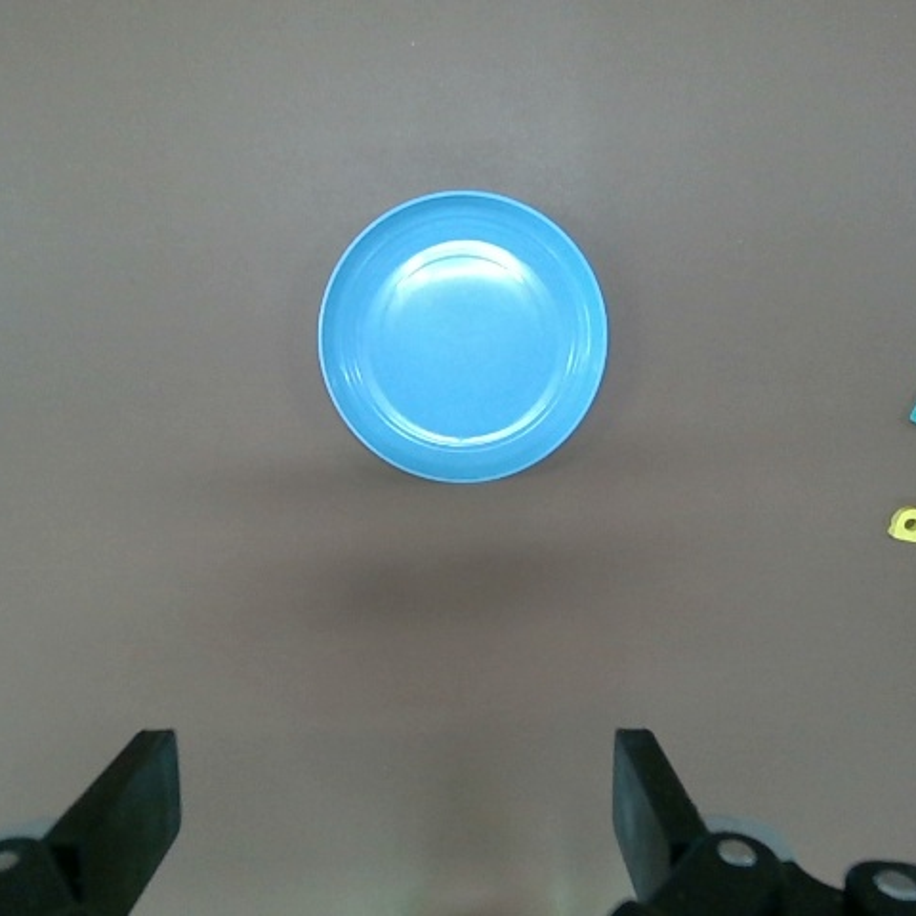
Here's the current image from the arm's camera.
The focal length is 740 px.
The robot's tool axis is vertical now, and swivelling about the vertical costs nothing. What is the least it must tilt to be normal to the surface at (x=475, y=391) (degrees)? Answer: 2
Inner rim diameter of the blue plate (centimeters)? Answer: 18.5
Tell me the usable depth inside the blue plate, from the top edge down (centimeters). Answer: 1.8
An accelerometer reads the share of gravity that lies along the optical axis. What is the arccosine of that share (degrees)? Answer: 12
